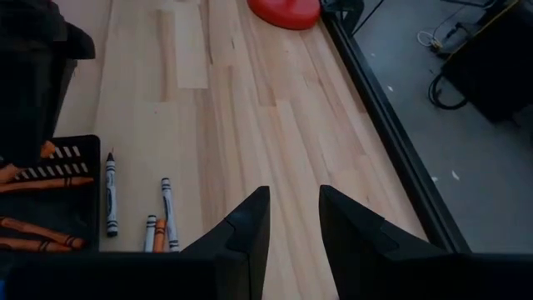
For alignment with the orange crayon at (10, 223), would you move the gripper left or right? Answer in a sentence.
In the photo, the orange crayon at (10, 223) is found to the left of the gripper.
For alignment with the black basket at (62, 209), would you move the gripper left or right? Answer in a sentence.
In the photo, the black basket at (62, 209) is found to the left of the gripper.
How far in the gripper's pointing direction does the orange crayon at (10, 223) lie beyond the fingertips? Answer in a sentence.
Along where the gripper points, the separation between its tips and the orange crayon at (10, 223) is 9.8 cm.
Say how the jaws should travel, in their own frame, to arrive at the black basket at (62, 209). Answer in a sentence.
The hand-frame displacement from the fingertips to the black basket at (62, 209) is 20.7 cm to the left, 8.4 cm down and 12.1 cm forward.
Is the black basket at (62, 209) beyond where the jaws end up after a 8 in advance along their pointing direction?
no
